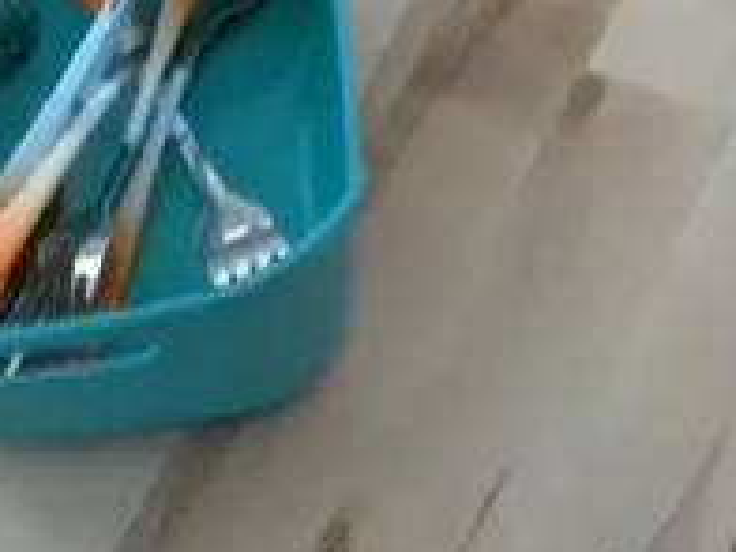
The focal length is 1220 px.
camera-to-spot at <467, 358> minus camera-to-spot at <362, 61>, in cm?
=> Approx. -5.2 centimeters.
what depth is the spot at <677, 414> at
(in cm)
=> Approx. 29.6 centimeters.
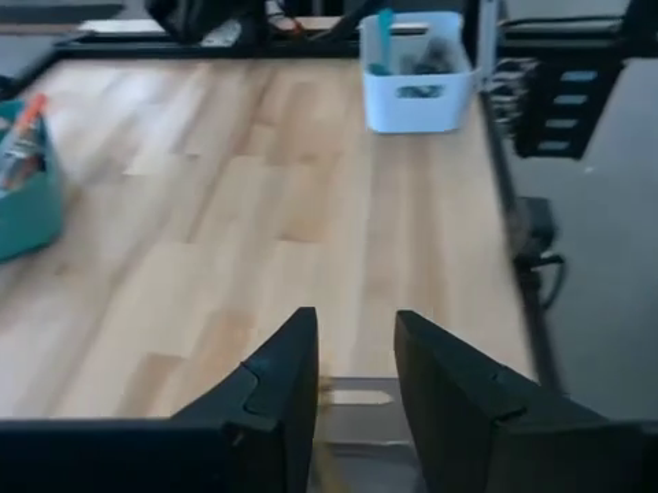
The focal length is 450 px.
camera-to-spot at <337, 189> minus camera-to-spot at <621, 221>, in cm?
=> Approx. -111.0 centimeters.
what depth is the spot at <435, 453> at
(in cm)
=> Approx. 8.1 centimeters.
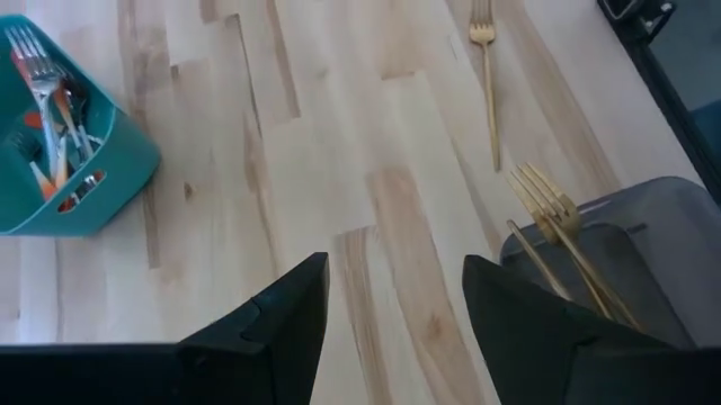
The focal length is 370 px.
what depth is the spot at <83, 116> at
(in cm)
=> Approx. 38.9 centimeters.
